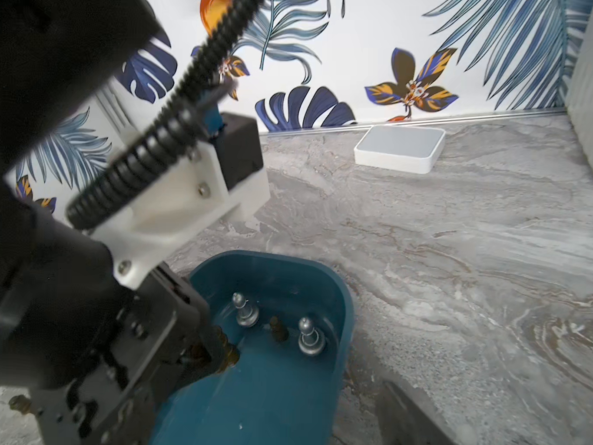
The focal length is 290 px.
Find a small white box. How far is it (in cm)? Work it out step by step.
Location: (397, 147)
Edges: (359, 141), (440, 152)
Size in the image = √((440 − 359)² + (152 − 141)²) = 82 px
True size ≈ 10.9 cm
Distance = focal length × true size / size in the image = 290 × 10.9 / 82 = 38.5 cm
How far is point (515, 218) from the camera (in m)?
0.30
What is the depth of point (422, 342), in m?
0.25
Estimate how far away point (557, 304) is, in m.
0.24
